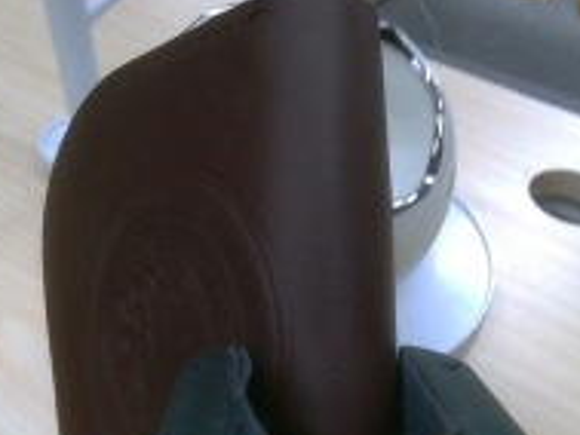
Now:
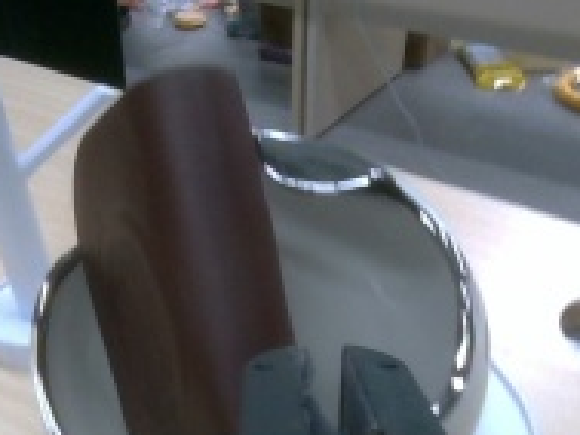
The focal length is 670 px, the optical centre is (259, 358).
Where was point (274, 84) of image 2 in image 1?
out of view
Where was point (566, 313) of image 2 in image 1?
[535, 181]
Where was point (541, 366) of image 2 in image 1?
[508, 219]
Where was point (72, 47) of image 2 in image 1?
out of view
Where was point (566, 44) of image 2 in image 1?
out of view
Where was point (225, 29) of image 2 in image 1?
out of view
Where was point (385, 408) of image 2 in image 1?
on the gripper
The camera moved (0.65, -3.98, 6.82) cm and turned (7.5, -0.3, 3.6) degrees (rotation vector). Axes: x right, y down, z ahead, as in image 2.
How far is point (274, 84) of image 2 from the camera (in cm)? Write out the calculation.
Match in image 1: out of view, so can't triangulate
Depth by eye ~ 192.7 cm
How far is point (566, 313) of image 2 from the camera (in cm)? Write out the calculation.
Match in image 1: (535, 181)
Lens distortion: small
Without the rotation = (535, 181) rotated by (-7.5, 0.3, -3.6) degrees = (523, 255)
Parallax in y = 255 - 313 = -58 px
Pixels from centre = 255 - 358 = -103 px
Depth = (focal length * move down - pixels from centre * move ahead) / parallax = (670 * (-3.98) - (-103) * 6.82) / (-58) = (-2666.6 - (-702.46)) / (-58) = -1964.14 / (-58) = 33.9 cm
